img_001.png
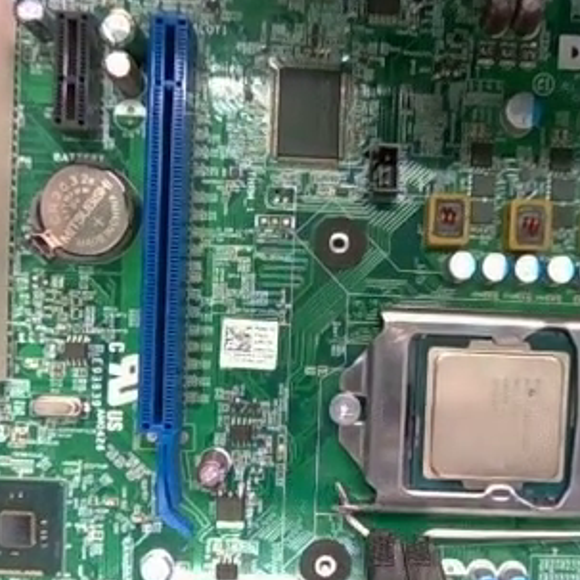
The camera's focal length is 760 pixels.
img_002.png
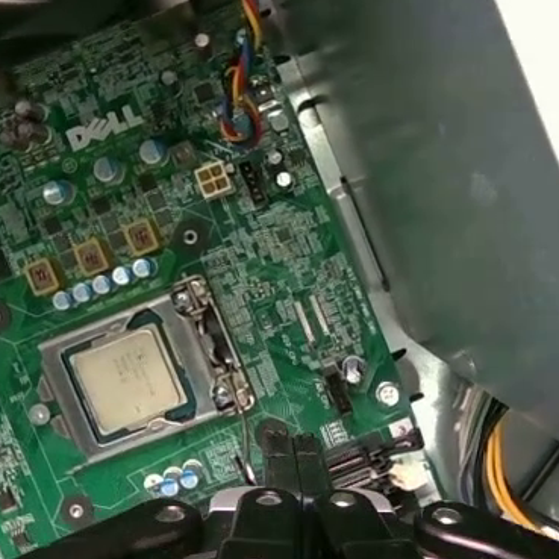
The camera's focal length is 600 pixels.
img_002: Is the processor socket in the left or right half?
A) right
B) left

B) left

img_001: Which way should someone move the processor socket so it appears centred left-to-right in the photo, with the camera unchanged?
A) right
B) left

B) left

